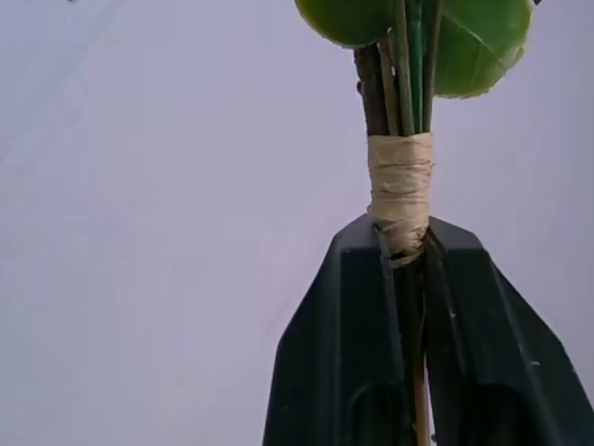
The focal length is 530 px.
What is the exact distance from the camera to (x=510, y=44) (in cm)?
9.0

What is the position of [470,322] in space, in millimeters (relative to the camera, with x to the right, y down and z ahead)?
(23, 13, 67)

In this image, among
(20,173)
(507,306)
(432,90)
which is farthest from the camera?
(20,173)

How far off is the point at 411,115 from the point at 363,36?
17 millimetres

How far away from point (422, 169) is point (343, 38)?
28 millimetres

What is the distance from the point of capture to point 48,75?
53.1 cm

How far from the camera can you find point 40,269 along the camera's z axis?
1.867ft

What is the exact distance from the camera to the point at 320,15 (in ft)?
0.303

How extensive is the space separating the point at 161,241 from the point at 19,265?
0.470 feet

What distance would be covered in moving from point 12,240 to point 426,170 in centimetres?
55.2

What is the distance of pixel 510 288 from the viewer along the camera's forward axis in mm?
73

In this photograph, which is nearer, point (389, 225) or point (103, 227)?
point (389, 225)

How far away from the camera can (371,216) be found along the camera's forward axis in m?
0.093

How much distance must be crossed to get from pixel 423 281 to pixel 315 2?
0.052m

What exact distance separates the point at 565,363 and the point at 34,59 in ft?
1.862

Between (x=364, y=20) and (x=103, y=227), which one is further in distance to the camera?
(x=103, y=227)

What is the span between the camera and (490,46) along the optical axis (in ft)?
0.292

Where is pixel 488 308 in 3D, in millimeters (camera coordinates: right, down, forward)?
(26, 11, 69)

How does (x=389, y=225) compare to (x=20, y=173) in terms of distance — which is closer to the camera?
(x=389, y=225)

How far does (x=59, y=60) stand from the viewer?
533 mm

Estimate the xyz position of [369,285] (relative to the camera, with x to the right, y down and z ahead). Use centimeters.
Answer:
(1.0, 0.9, 7.2)

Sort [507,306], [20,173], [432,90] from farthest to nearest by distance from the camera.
[20,173], [432,90], [507,306]

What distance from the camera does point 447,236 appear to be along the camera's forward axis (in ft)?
0.277
